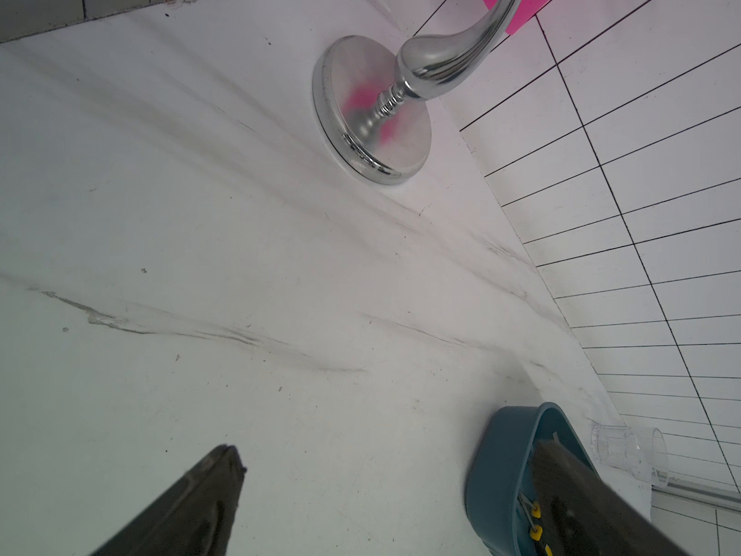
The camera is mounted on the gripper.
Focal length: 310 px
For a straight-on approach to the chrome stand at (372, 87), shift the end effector zero inches to the left and four inches up.
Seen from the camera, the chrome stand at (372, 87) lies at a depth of thirteen inches.
